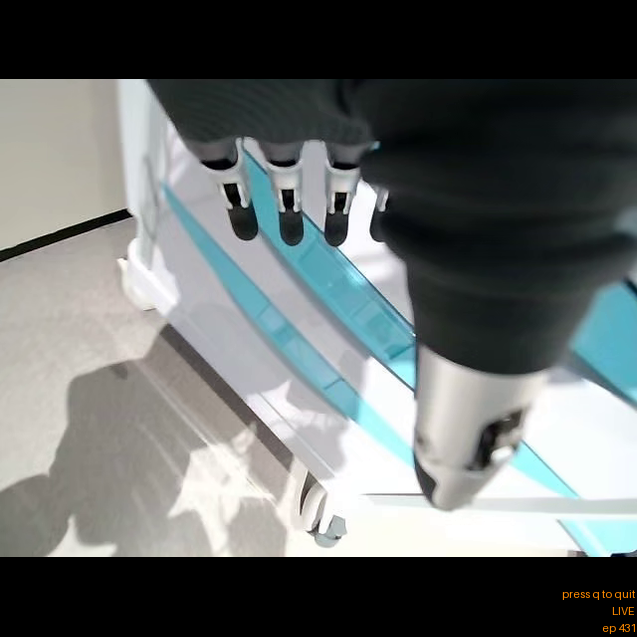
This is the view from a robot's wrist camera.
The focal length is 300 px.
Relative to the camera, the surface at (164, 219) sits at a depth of 306 mm.
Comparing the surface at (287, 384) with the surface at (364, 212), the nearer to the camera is the surface at (364, 212).
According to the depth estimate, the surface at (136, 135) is 264 mm from the camera.
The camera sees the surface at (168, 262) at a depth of 346 mm.
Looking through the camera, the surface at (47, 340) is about 512 mm away.
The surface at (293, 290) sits 246 mm from the camera.
